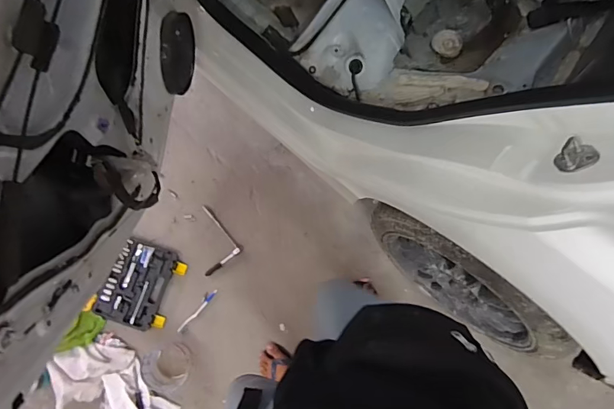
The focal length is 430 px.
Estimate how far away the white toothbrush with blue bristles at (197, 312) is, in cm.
142.0
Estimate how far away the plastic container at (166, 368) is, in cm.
135.6
